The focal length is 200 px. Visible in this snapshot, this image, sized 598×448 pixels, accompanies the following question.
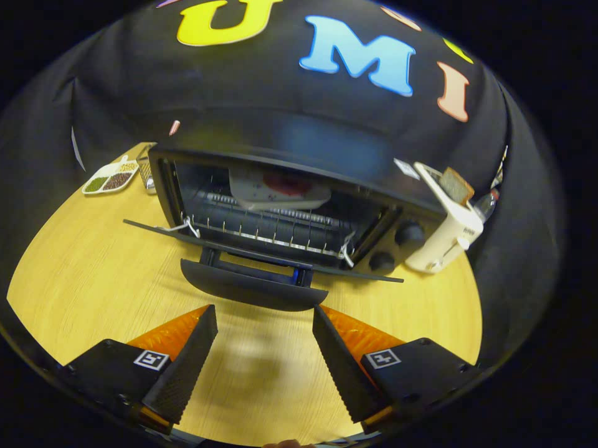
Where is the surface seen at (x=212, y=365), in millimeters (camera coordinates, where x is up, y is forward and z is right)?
(-176, 146, -84)

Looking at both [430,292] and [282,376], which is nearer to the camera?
[282,376]

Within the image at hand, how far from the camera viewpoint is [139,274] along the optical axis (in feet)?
0.692

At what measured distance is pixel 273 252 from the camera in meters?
0.271

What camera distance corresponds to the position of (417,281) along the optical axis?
325mm

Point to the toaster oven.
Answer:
[288,205]

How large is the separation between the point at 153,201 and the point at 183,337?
1.235ft

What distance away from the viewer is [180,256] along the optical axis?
0.859 feet

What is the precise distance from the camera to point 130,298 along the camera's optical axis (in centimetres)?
17.4

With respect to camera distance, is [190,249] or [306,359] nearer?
[306,359]

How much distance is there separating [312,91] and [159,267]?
2.004ft

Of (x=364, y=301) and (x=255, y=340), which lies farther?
(x=364, y=301)

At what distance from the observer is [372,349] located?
0.258ft

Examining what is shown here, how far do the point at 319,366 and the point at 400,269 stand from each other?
0.256 metres

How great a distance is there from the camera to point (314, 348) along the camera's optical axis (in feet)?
0.637

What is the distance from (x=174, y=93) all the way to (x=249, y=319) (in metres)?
0.713

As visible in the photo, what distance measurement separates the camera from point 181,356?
2.40 inches

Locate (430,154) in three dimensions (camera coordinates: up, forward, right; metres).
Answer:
(0.294, 0.580, 0.503)
